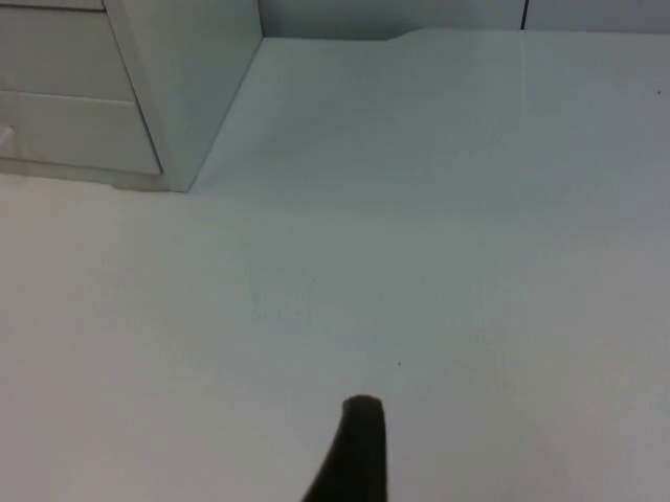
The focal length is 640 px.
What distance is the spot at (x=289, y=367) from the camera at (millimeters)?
Roughly 462 mm.
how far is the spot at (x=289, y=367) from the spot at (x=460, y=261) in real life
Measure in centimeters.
They're about 16.4 cm apart.
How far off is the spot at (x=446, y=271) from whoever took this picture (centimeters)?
51.1 cm.
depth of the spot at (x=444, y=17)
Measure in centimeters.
About 72.4 cm from the camera.
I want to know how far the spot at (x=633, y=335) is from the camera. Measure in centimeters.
46.4 cm or so.
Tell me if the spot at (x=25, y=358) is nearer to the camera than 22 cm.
No.
